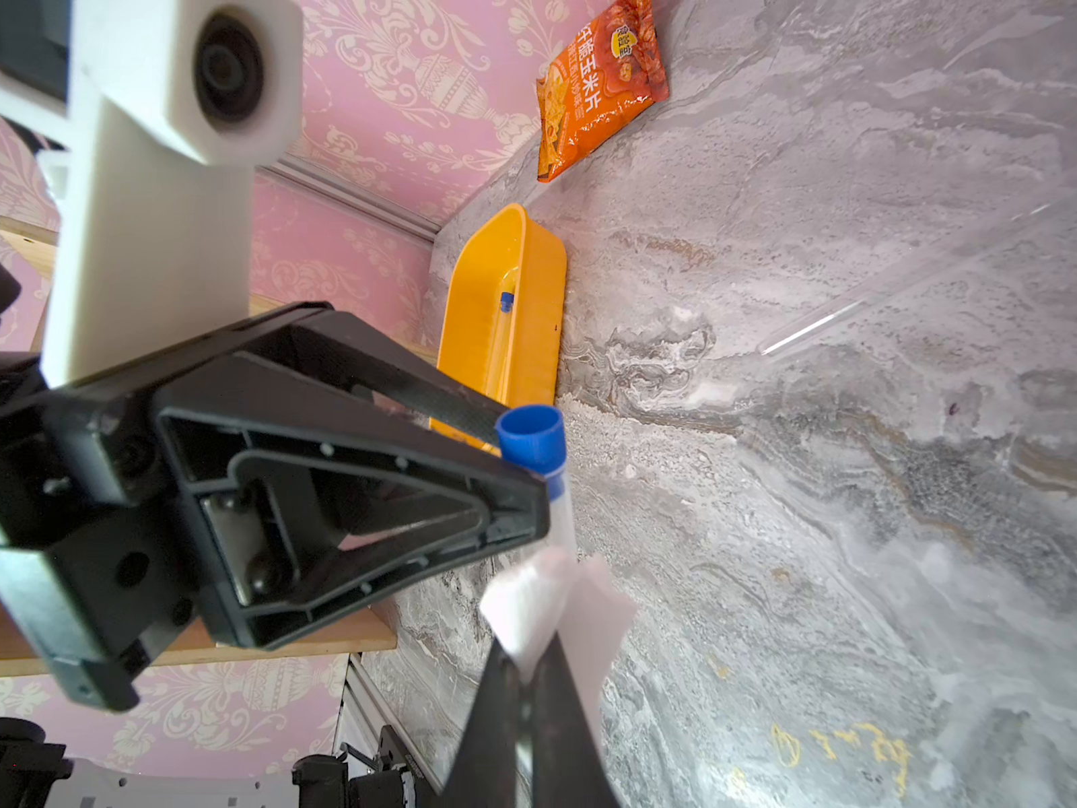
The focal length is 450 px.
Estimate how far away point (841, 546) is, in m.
0.222
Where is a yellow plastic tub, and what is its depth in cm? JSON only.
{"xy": [511, 365], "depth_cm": 39.6}
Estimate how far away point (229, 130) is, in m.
0.095
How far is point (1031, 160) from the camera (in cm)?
19.4
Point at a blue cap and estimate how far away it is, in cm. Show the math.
Location: (529, 427)
Endpoints: (499, 445), (565, 437)
Size in pixels = √((565 − 499)² + (445 − 437)²) = 66 px
Physical size ≈ 1.5 cm
Distance = focal length × physical size ÷ size in pixels = 450 × 1.5 ÷ 66 = 10.2 cm
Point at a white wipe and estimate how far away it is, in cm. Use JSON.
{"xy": [547, 596], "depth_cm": 8.2}
